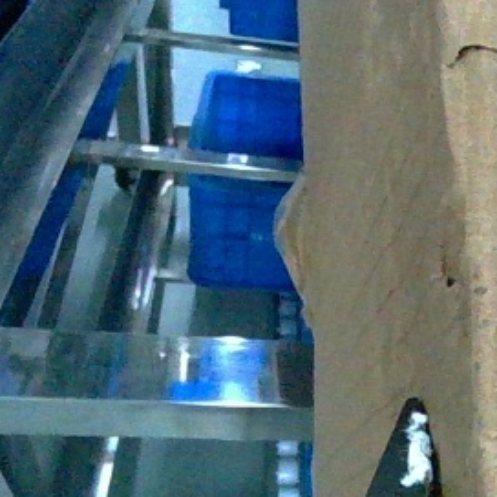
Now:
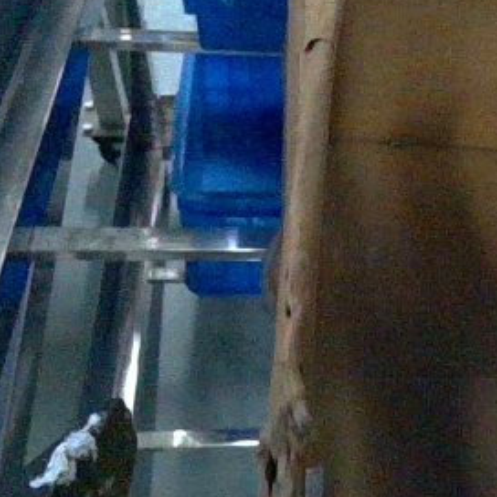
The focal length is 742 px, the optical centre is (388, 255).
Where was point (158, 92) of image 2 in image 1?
[176, 120]
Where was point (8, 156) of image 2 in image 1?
[76, 87]
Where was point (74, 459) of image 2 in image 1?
on the gripper
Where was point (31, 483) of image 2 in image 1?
on the gripper
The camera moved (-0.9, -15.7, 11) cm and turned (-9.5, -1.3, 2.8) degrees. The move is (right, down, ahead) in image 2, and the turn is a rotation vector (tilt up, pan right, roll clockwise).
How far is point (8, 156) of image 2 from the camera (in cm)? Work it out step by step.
In image 1: (76, 87)
Lens distortion: small
With the camera's turn undone = (76, 87) rotated by (9.5, 1.3, -2.8) degrees = (69, -30)
Shift in y = -30 - 156 = -186 px
Pixels from centre = -30 - 255 = -285 px
Depth = (focal length * move down - pixels from centre * move ahead) / shift = (742 * (-15.7) - (-285) * 11) / (-186) = (-11649.4 - (-3135)) / (-186) = -8514.4 / (-186) = 45.8 cm
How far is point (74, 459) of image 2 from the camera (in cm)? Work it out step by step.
In image 1: it moves with the camera, so can't triangulate
Depth ~ 8.4 cm
